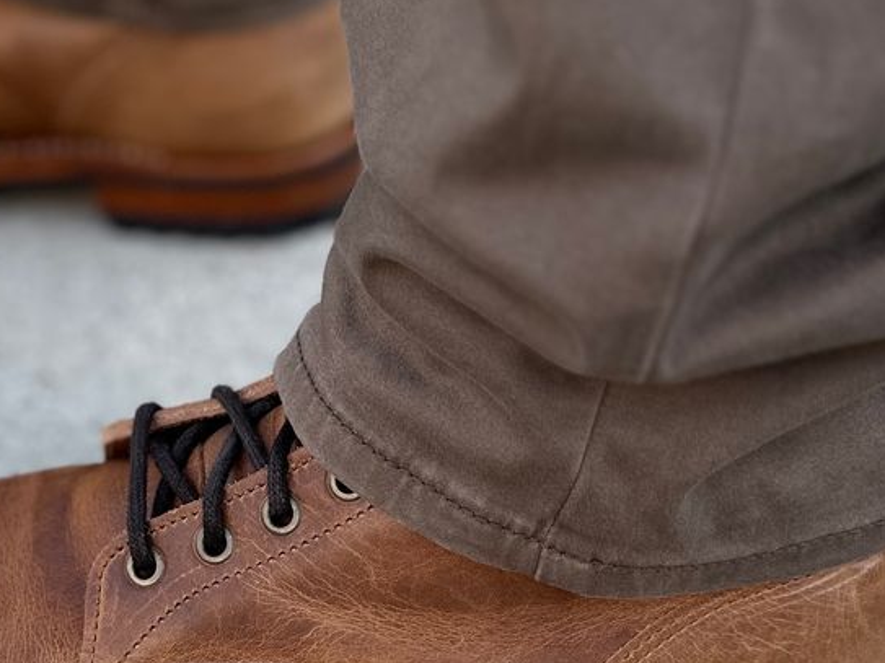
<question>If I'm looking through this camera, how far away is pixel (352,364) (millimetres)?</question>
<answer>614</answer>
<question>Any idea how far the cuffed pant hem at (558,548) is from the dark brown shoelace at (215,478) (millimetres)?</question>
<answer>86</answer>
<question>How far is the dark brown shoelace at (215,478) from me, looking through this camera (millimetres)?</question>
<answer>641</answer>
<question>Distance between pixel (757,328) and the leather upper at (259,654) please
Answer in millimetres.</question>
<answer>152</answer>
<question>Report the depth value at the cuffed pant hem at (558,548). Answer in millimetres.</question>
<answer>612</answer>
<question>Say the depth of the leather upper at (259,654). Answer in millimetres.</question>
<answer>643</answer>
